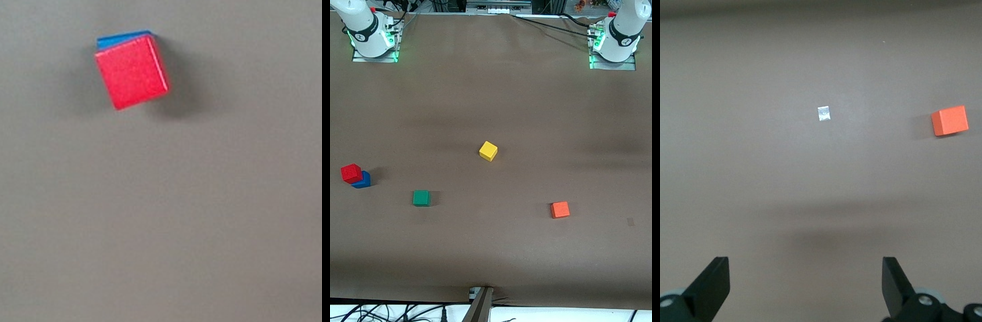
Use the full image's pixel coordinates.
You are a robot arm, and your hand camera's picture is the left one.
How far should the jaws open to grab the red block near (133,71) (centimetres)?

~5.2 centimetres

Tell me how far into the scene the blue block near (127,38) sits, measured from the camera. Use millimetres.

~477 millimetres

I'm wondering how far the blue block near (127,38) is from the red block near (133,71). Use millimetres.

~40 millimetres

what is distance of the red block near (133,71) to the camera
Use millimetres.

~461 millimetres

